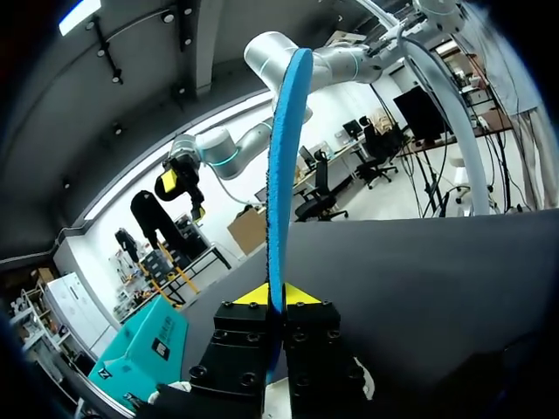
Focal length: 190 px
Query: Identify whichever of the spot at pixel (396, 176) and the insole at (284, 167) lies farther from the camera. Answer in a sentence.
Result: The spot at pixel (396, 176) is more distant.
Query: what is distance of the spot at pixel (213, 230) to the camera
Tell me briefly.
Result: Roughly 303 cm from the viewpoint.
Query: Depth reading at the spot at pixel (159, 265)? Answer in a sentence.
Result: The camera is 233 cm from the spot at pixel (159, 265).
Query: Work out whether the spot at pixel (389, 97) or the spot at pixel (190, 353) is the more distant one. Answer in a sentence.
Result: I'd go with the spot at pixel (389, 97).
